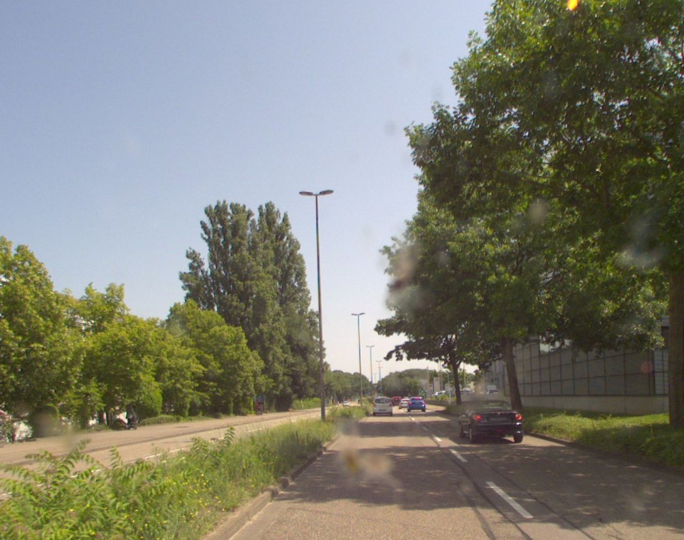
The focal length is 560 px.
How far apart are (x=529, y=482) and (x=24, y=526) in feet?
27.3

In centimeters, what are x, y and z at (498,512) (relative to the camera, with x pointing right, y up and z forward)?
(217, -325, 708)

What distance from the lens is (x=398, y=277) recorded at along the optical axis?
27563mm

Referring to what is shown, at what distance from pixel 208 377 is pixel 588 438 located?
128ft

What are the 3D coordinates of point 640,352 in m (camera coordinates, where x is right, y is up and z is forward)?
(13.49, -3.62, 24.28)

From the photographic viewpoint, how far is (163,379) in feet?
139

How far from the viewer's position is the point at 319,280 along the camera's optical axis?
24.4m

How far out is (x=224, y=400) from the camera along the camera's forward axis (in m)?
51.2

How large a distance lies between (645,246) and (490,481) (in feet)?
16.8

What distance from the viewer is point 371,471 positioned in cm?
1119

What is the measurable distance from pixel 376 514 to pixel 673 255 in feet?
22.1

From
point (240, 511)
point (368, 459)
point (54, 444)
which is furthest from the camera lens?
point (54, 444)

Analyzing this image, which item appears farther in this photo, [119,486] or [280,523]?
[280,523]

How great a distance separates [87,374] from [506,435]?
24337mm

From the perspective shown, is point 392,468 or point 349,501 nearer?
point 349,501

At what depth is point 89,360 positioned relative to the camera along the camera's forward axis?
1193 inches

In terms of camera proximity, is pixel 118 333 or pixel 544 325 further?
pixel 118 333

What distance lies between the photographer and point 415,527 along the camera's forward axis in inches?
245

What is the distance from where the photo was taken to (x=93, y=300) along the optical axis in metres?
33.8

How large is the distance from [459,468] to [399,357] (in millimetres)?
36717

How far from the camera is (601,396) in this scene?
107 ft

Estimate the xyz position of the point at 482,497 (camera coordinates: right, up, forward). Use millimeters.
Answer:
(2222, -3487, 8141)

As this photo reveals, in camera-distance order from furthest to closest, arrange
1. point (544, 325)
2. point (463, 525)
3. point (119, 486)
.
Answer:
1. point (544, 325)
2. point (463, 525)
3. point (119, 486)
